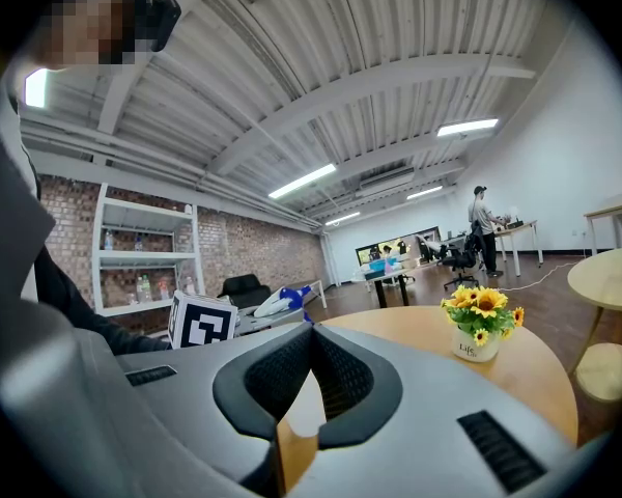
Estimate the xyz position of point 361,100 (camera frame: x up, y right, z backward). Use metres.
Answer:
(2.108, 0.702, -1.629)

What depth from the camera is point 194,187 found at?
226.4cm

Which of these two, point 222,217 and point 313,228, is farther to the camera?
point 313,228

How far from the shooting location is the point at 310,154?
2657mm

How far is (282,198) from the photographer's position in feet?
12.25

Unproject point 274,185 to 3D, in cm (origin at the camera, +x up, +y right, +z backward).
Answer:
(147.1, -85.9, -341.5)

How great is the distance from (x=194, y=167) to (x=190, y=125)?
0.62m

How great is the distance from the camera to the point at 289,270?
4185 millimetres

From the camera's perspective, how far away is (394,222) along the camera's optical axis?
186.21 inches

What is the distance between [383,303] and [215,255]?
114.78 inches

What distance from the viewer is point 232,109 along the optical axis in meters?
1.44

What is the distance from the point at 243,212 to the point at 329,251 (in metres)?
3.10

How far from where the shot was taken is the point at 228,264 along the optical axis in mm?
2836

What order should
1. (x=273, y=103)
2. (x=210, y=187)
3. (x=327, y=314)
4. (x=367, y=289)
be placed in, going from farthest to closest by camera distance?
(x=367, y=289)
(x=327, y=314)
(x=210, y=187)
(x=273, y=103)

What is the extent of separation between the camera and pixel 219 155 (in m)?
2.07

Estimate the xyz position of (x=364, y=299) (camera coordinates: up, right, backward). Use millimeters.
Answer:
(-1189, 1245, -3486)

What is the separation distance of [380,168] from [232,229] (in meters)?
3.84

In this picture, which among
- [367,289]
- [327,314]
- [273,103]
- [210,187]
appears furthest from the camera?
[367,289]

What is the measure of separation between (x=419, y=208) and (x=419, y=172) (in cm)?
118.1

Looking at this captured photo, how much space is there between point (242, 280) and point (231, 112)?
82.09 inches

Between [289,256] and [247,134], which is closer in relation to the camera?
[247,134]

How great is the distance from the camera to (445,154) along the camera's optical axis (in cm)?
307.8

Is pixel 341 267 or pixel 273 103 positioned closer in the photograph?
pixel 273 103
